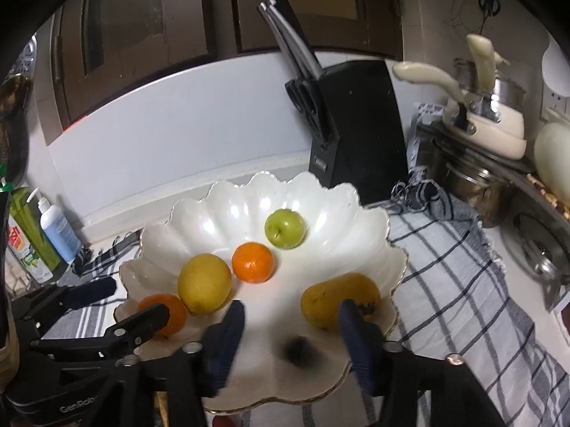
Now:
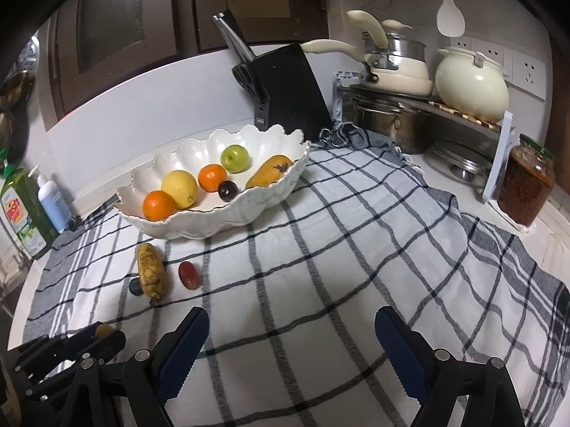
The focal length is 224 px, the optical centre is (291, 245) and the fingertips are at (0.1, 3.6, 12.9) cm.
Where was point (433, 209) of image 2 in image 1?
[511, 344]
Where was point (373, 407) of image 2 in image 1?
out of view
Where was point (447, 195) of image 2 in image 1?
[527, 323]
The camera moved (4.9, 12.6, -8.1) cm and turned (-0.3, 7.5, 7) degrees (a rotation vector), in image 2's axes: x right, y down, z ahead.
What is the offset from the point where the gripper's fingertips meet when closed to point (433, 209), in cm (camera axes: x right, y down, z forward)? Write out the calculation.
Same point in image 1: (511, 344)
Lens distortion: too large to triangulate
Depth ≈ 24.6 cm
Right of the camera ≈ 18.5 cm
Down from the camera ≈ -4.8 cm
From the fingertips = (right, down, depth) - fingertips = (18.5, -4.8, 24.6) - (0.1, 3.6, 12.9) = (18.4, -8.4, 11.7) cm
Between the fingers? no
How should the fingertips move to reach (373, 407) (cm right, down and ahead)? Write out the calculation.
Same point in image 1: out of view, so can't triangulate
Depth ≈ 11.5 cm
Right of the camera ≈ 5.5 cm
Down from the camera ≈ 11.0 cm
From the fingertips = (right, down, depth) - fingertips = (5.5, 11.0, 11.5) - (0.1, 3.6, 12.9) = (5.4, 7.4, -1.4) cm
Between the fingers? no
